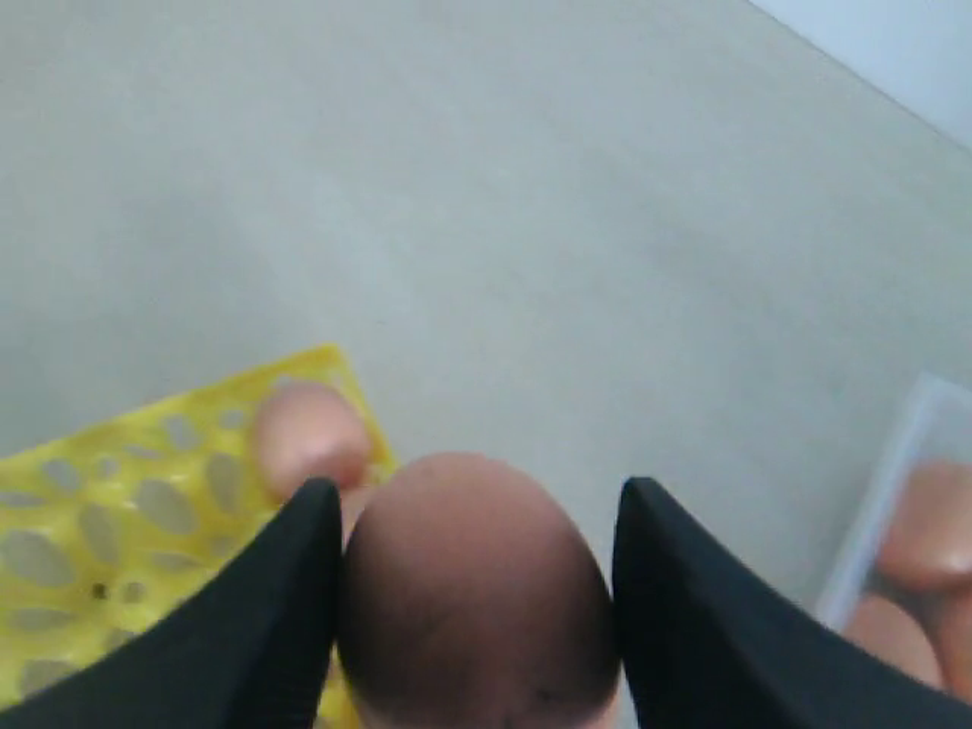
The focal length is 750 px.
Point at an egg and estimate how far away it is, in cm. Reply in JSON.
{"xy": [474, 618], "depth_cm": 9.6}
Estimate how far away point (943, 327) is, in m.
0.39
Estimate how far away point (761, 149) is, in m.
0.46
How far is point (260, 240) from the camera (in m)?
0.41
